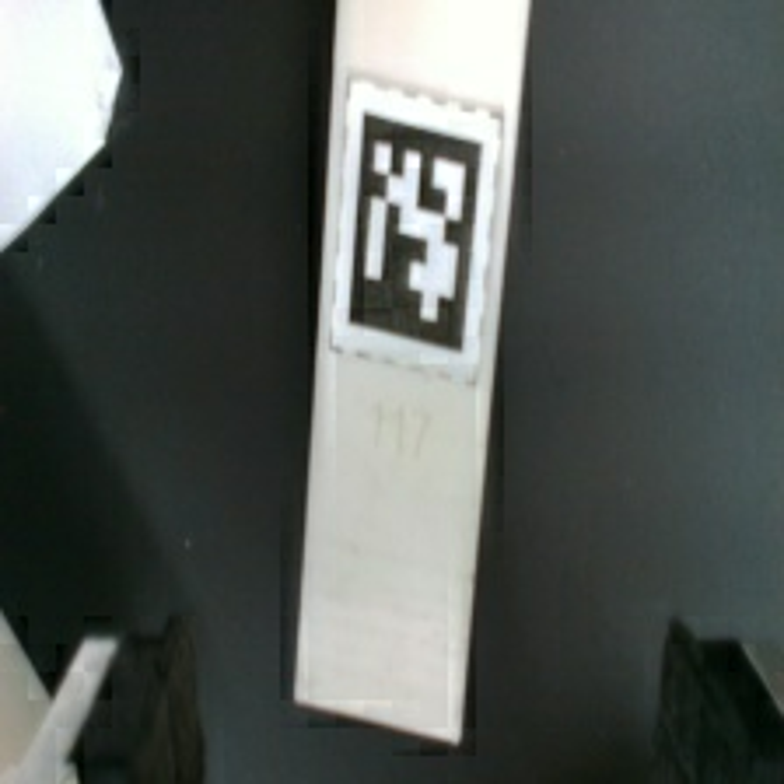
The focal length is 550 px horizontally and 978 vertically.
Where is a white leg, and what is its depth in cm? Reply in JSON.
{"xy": [414, 386], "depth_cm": 9.5}
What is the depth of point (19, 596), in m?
0.133
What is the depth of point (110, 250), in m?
0.124
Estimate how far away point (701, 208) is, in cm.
12.0
